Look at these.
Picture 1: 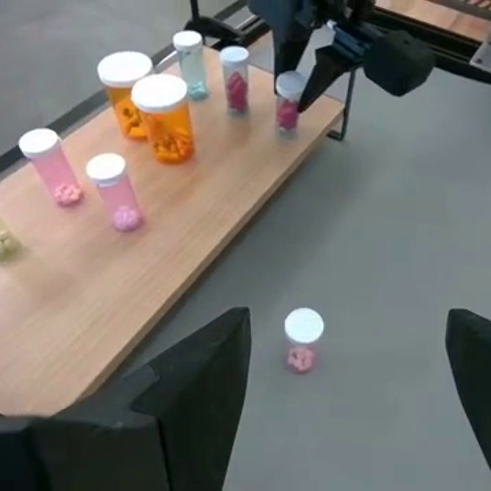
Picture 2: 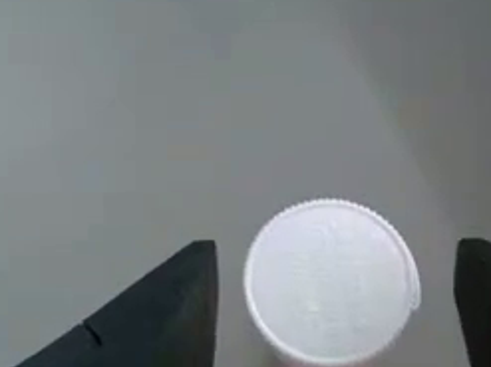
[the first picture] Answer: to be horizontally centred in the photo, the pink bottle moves right.
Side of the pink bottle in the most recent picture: right.
